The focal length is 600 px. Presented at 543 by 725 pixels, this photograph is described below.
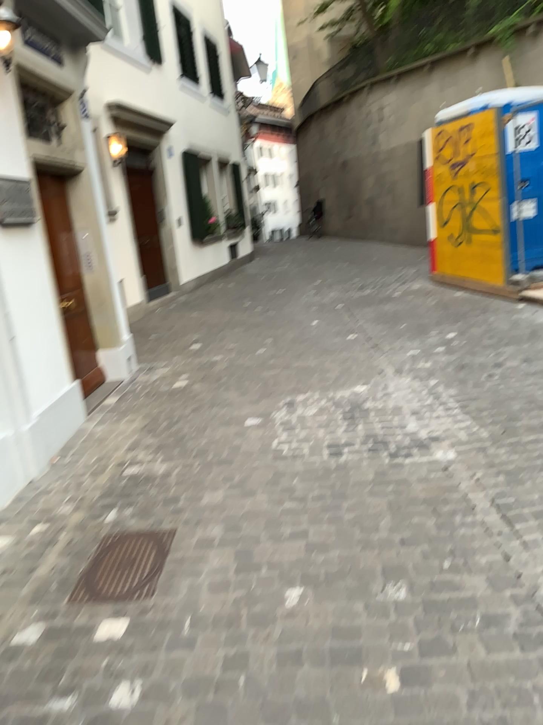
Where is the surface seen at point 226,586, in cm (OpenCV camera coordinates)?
(-19, 91, 243)

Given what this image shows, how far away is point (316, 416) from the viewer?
4207mm

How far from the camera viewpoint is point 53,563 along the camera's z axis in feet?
8.93

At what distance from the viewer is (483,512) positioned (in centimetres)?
279

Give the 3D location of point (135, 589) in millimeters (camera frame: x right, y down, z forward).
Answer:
(-562, 938, 2477)

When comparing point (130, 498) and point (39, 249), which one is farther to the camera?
point (39, 249)

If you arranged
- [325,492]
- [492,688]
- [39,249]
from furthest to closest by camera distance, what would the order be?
[39,249]
[325,492]
[492,688]

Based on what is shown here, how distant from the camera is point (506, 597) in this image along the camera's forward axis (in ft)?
7.27

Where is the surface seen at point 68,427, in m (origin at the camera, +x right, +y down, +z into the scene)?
(-1.44, 0.47, 4.23)

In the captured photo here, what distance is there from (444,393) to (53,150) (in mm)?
3501

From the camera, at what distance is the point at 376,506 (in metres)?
2.92

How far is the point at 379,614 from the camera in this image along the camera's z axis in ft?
7.15

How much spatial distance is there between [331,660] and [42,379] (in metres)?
2.72

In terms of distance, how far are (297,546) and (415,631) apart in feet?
2.30

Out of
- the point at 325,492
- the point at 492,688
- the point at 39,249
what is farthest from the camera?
the point at 39,249

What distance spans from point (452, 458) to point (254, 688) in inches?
73.6

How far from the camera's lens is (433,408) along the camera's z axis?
418 cm

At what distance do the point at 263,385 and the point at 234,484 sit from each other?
5.72 ft

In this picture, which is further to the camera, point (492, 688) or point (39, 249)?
point (39, 249)

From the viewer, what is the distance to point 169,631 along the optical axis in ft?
7.22

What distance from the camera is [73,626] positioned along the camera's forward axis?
2285mm

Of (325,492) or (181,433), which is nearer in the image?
(325,492)

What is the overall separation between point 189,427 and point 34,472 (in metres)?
1.04
